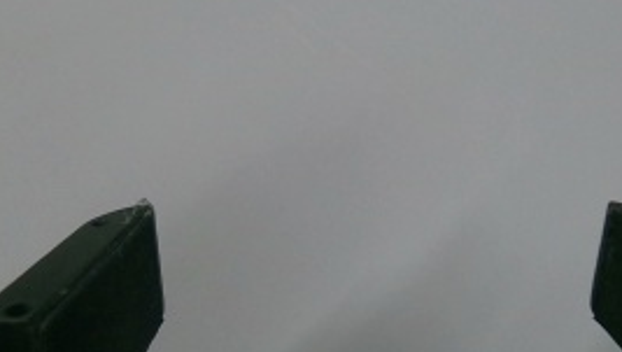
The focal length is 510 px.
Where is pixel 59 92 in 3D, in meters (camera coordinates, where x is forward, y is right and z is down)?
(0.223, -0.110, -0.036)

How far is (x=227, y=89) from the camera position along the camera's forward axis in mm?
208

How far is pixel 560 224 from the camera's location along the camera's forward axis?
0.151 m

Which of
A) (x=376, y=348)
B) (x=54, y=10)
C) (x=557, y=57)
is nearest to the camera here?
(x=376, y=348)

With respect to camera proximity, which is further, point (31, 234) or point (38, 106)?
point (38, 106)

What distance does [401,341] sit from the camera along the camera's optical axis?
0.137 metres

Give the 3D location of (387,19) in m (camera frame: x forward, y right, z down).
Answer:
(0.219, 0.033, -0.067)

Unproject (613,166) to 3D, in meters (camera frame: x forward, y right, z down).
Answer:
(0.160, 0.098, -0.003)

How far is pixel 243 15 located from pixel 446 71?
0.322 feet

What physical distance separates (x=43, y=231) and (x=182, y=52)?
0.316 feet

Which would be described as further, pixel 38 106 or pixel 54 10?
pixel 54 10

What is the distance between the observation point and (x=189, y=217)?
17.3 centimetres

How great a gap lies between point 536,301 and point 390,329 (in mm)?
42

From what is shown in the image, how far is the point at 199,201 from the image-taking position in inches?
6.94

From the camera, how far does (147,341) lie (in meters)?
0.092

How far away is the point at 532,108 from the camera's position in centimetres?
17.9

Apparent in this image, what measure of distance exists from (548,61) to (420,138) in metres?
0.061

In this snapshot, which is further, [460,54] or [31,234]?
[460,54]

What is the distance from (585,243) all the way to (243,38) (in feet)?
0.520

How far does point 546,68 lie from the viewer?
7.45 inches

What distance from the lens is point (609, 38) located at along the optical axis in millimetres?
193

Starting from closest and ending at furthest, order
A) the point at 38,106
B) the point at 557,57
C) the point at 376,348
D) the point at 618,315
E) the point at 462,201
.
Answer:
the point at 618,315
the point at 376,348
the point at 462,201
the point at 557,57
the point at 38,106

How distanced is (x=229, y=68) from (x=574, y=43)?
0.138 m
